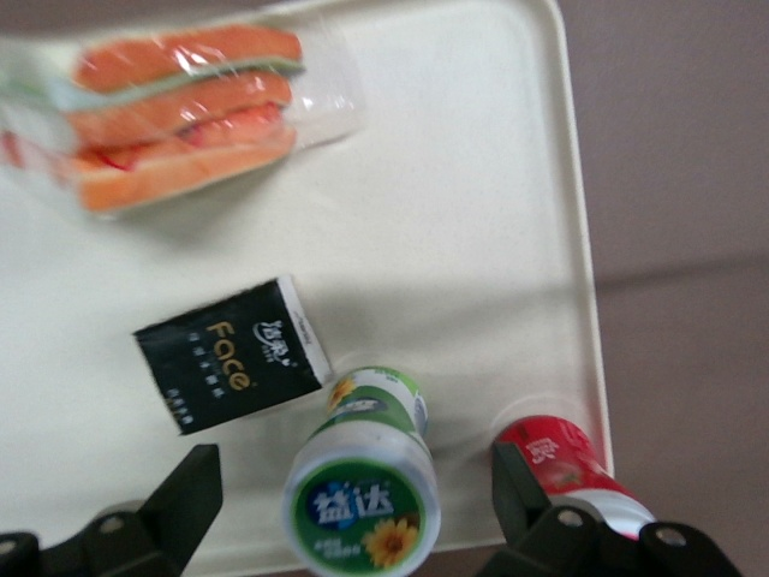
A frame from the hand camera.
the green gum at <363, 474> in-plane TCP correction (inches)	0.1 to the right and 0.2 down
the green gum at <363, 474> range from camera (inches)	5.8
